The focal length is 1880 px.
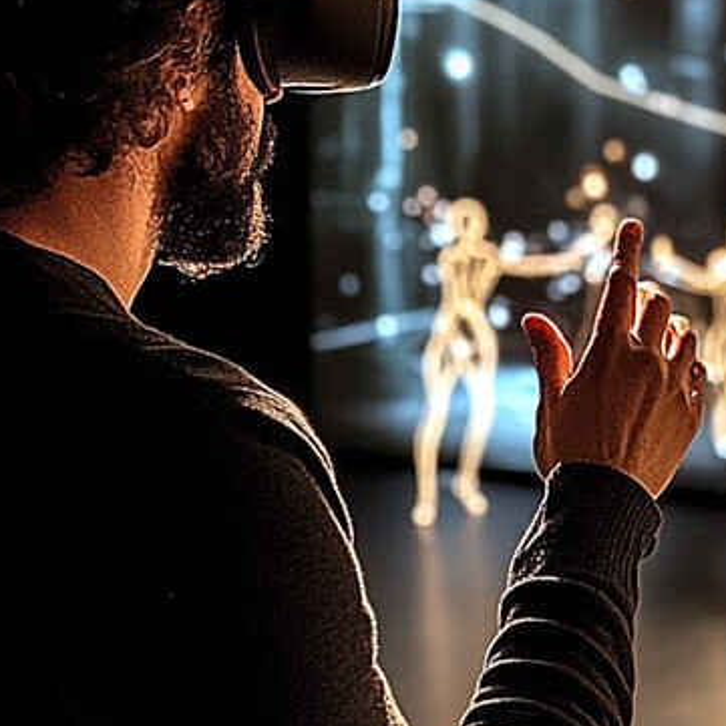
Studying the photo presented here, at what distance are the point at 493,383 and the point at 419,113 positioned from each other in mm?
1014

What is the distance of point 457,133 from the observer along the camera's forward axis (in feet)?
21.3

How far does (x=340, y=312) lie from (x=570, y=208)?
106 centimetres

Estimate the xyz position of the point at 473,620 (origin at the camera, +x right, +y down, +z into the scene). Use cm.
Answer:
(27, 64, 467)

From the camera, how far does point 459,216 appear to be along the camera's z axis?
6.21 meters

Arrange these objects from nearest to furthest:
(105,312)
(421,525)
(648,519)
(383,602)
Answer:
(105,312)
(648,519)
(383,602)
(421,525)

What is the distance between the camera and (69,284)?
766 millimetres

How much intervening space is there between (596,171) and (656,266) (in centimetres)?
42

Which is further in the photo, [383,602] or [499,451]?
[499,451]

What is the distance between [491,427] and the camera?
6.44 metres

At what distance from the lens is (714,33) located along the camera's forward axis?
590cm

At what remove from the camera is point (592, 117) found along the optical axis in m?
6.20

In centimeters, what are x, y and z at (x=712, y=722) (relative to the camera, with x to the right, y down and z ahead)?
(72, 74, 384)

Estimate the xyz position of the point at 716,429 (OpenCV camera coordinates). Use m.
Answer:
(1.13, 0.21, 5.99)

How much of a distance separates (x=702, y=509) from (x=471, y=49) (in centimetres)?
177

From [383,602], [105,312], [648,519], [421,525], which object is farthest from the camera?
[421,525]

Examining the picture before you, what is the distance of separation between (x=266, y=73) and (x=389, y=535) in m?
4.92

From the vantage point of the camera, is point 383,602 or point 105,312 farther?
point 383,602

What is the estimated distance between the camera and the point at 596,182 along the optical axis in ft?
20.3

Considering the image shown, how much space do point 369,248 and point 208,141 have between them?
19.5 ft

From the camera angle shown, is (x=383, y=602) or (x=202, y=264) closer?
(x=202, y=264)

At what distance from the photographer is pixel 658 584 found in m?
5.04

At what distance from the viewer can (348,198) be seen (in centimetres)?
681
